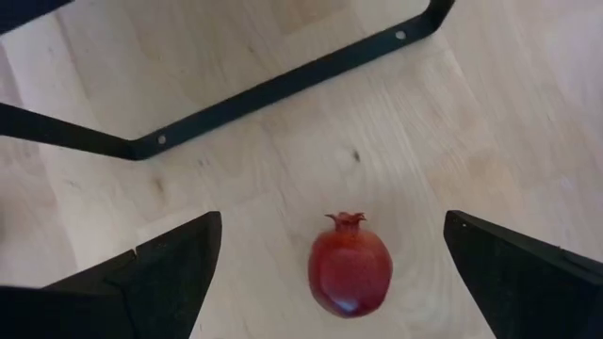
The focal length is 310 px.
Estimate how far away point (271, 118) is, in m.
0.199
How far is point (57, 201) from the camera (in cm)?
20.9
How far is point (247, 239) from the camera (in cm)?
19.6
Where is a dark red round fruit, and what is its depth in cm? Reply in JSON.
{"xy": [350, 268], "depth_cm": 14.9}
